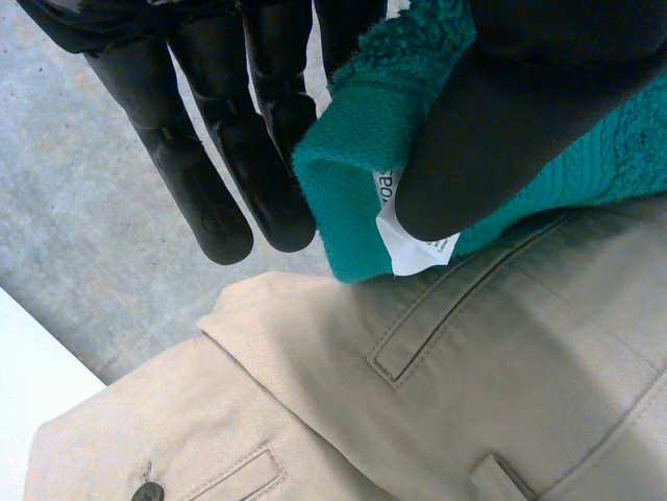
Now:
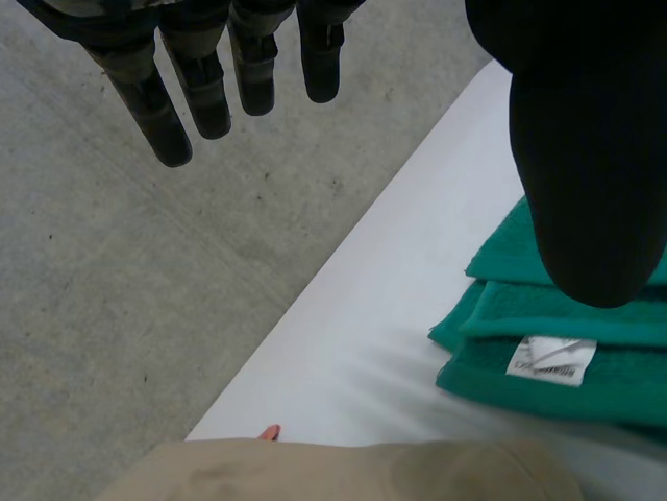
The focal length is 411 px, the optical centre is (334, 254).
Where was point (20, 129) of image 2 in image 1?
out of view
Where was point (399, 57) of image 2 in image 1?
out of view
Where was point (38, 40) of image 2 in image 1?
out of view
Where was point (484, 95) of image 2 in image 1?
out of view
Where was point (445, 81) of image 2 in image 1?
out of view
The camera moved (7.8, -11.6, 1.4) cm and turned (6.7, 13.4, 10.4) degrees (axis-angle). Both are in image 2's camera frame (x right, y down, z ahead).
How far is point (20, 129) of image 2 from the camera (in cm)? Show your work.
Match in image 1: out of view, so can't triangulate
Depth: about 52.5 cm
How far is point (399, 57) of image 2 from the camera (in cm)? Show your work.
Match in image 1: out of view, so can't triangulate
Depth: about 77.2 cm
